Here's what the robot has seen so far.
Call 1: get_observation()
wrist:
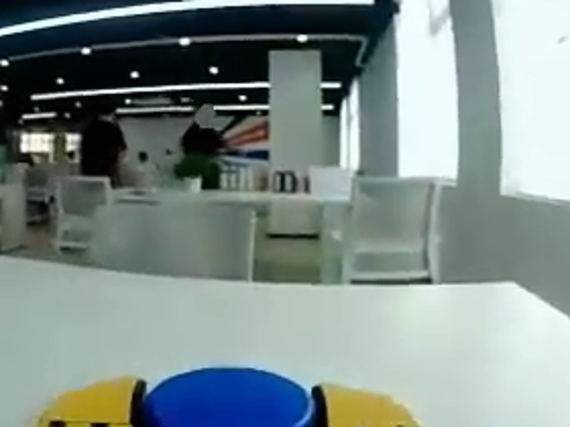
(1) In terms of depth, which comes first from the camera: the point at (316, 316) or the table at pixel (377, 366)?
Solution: table at pixel (377, 366)
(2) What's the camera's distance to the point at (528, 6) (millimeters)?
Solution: 1484
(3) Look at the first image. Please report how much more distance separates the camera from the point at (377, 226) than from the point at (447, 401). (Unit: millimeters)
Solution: 1645
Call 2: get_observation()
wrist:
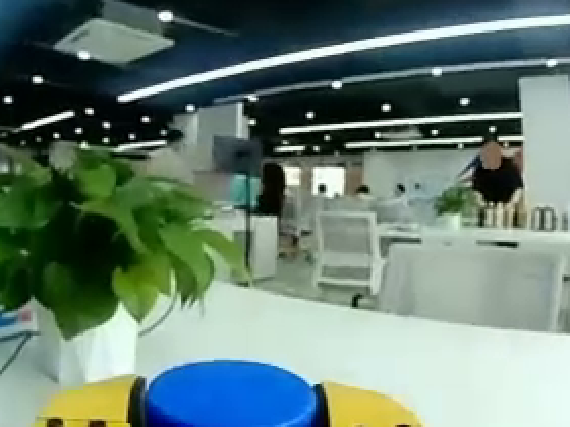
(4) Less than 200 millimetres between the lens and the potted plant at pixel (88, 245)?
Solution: no
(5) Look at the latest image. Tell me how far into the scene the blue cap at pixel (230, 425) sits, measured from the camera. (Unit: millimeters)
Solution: 80
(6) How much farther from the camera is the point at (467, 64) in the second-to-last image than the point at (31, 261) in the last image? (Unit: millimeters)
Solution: 1787
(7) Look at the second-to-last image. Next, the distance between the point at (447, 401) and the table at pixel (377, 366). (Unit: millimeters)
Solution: 123
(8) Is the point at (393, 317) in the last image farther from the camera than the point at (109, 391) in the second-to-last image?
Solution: yes
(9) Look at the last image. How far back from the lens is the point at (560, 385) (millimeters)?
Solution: 515
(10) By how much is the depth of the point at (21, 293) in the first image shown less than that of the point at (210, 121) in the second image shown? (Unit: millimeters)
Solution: 3957
